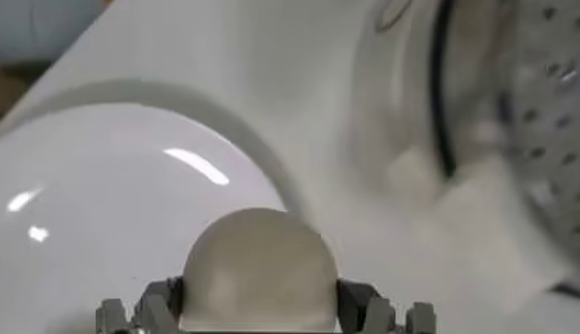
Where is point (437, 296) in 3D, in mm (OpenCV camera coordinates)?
(144, 129, 478)

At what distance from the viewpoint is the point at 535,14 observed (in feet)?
1.082

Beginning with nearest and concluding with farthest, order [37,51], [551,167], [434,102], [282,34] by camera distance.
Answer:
[434,102], [551,167], [282,34], [37,51]

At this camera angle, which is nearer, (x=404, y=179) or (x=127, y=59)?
(x=404, y=179)

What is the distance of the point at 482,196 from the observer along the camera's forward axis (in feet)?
0.865

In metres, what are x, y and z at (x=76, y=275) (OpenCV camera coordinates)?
(-0.181, 0.092, 0.374)

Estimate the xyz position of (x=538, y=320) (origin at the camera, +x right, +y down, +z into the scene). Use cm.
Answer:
(25.7, 16.0, 51.1)

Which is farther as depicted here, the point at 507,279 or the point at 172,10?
the point at 172,10

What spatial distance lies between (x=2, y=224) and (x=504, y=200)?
1.179ft

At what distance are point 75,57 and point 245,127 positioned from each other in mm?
159

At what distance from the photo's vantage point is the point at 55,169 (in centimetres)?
36.2

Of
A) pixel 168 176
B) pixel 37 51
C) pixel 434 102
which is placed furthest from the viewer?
pixel 37 51

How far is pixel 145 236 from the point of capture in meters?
0.390

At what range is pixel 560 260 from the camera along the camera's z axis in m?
0.268

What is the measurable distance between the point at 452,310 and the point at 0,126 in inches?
17.91

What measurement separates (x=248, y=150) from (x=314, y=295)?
223 mm

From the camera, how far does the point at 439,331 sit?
18.84 inches

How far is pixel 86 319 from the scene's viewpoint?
376 mm

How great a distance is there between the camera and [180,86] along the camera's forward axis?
0.407 metres

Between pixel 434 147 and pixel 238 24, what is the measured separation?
0.213 m

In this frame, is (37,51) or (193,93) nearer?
(193,93)

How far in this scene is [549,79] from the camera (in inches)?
13.15

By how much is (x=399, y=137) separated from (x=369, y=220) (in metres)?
0.122
